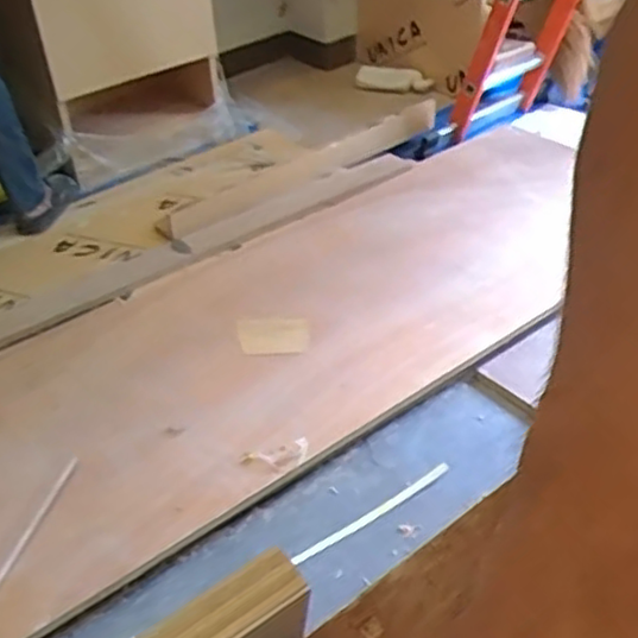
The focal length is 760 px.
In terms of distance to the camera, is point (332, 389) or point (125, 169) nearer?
point (332, 389)

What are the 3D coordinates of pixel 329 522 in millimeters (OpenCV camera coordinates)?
(16, 317, 1188)

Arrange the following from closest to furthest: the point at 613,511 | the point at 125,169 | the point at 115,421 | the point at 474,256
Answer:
the point at 613,511, the point at 115,421, the point at 474,256, the point at 125,169

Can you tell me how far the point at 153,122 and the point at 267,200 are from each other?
47.2cm

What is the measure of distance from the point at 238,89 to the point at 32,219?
33.06 inches

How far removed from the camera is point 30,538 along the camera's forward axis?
111.3cm

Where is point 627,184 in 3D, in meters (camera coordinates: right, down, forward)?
(0.102, -0.044, 0.261)

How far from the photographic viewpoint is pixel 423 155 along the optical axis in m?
1.966

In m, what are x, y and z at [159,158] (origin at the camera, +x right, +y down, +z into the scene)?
(-0.425, -0.428, 2.025)

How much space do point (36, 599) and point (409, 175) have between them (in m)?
1.292

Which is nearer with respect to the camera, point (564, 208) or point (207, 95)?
point (564, 208)

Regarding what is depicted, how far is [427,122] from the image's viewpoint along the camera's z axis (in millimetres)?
2061

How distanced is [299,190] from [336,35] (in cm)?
85.8

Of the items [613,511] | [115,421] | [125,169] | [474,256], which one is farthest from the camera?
[125,169]

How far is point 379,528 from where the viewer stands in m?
1.172

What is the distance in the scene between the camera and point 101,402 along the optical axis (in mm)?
1310

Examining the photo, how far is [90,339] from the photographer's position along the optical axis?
145.6cm

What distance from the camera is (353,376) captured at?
1343mm

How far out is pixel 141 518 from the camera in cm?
113.3

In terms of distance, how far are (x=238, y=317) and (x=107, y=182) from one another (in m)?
0.735

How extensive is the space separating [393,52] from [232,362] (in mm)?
1422

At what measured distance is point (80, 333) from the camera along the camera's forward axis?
4.834 feet

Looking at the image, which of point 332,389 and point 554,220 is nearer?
point 332,389
